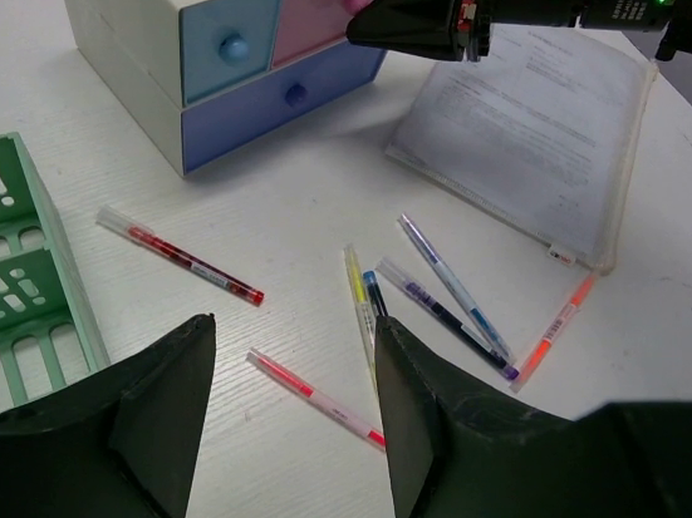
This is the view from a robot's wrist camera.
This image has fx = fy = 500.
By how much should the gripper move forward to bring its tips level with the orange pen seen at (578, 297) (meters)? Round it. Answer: 0.18m.
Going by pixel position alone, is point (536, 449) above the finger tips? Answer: No.
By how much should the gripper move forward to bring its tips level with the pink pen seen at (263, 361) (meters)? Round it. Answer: 0.09m.
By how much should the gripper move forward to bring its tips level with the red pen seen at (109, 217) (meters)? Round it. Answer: 0.18m.
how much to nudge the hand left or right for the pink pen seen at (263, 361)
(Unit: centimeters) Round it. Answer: 3cm left.
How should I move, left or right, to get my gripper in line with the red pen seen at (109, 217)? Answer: Left.
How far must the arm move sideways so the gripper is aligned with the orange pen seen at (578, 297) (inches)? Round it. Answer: 10in right.
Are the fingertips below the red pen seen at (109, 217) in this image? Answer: Yes.
